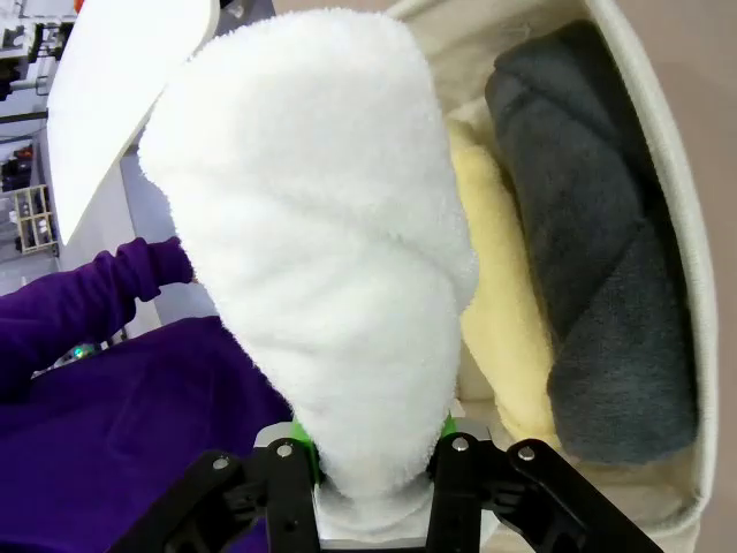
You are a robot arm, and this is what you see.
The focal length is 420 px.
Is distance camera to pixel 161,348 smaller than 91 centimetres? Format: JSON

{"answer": true}

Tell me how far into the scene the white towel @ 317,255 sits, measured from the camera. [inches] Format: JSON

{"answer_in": 3.2}

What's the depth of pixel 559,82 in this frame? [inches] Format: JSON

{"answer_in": 6.8}

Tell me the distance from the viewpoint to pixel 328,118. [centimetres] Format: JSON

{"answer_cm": 7.0}

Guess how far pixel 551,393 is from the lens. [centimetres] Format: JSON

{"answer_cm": 18.9}

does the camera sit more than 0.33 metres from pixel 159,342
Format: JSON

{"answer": true}

